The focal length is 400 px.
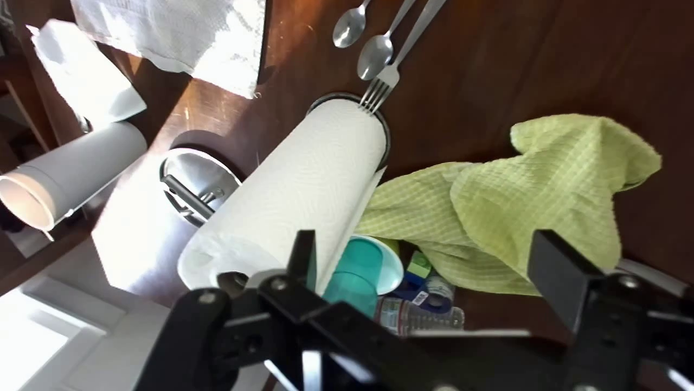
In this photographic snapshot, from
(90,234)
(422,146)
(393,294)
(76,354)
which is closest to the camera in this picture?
(422,146)

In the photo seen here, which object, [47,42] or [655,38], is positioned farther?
[47,42]

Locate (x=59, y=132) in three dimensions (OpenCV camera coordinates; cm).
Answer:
(-55.5, -12.6, 76.0)

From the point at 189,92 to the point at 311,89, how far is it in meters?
0.199

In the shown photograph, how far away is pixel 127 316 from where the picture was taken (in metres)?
1.893

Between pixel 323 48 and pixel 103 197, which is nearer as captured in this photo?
pixel 323 48

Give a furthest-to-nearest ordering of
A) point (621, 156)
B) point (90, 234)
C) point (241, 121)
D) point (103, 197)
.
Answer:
point (90, 234), point (103, 197), point (241, 121), point (621, 156)

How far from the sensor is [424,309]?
631 mm

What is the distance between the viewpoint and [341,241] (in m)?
0.392

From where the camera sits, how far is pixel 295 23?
0.477 meters

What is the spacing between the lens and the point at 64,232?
3.007 feet

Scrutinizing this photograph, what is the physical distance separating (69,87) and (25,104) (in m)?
0.246

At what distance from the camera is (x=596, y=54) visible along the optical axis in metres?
0.403

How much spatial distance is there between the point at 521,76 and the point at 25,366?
207.4 cm

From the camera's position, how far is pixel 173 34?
21.10 inches

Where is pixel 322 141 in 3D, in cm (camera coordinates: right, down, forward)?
(-2.9, -6.0, 41.7)

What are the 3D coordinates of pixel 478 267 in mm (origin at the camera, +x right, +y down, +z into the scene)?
(193, 103, 598)

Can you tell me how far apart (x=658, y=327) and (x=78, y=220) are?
43.49 inches

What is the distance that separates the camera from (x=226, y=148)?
0.635m

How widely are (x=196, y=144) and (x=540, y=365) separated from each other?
649mm

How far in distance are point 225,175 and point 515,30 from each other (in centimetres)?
47.5

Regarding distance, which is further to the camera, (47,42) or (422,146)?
(47,42)

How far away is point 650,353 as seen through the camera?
112 millimetres
